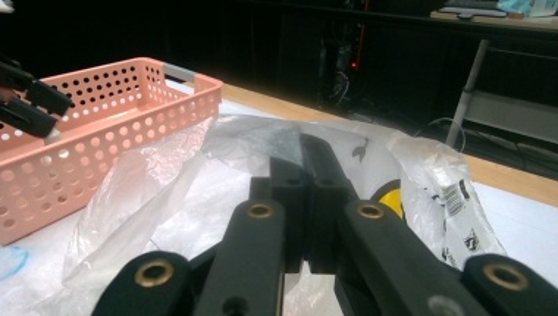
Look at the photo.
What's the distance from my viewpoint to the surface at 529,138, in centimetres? 143.6 centimetres
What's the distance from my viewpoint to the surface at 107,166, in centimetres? 32.5 centimetres
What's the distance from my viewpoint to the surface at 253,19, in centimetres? 142.2 centimetres
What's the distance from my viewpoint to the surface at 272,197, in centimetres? 8.3 centimetres
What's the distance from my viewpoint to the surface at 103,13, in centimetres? 102.3 centimetres
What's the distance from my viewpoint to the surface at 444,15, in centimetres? 102.8 centimetres
